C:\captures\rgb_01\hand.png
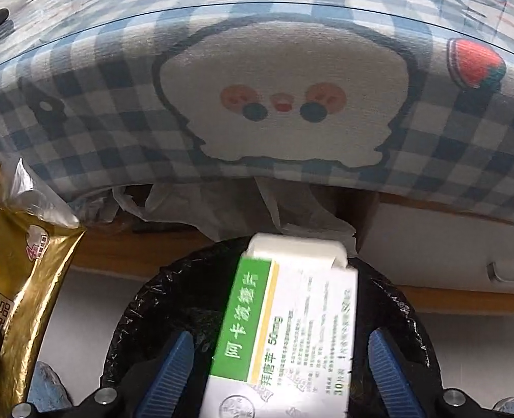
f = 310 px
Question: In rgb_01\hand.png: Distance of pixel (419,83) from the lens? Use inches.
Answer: 4 inches

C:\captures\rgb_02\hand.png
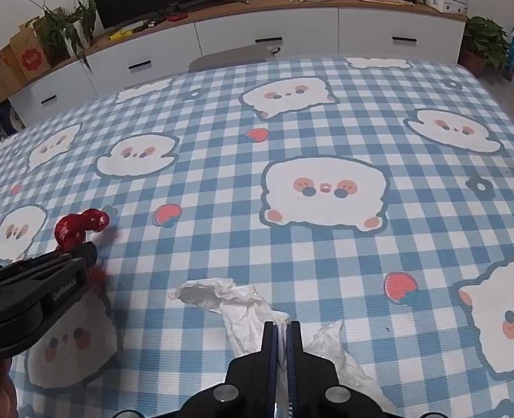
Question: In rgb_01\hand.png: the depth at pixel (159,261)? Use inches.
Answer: 15 inches

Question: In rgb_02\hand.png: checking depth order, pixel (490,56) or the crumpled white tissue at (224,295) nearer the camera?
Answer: The crumpled white tissue at (224,295)

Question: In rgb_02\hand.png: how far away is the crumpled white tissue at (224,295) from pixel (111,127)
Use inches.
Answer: 13 inches

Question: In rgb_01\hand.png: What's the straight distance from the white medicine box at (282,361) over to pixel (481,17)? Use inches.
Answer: 8 inches

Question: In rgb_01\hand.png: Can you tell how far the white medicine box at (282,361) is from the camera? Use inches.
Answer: 4 inches

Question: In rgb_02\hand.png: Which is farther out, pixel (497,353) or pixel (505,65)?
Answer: Pixel (505,65)

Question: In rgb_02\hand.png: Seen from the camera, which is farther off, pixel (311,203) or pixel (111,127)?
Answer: Pixel (111,127)

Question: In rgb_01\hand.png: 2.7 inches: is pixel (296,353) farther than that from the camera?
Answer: Yes

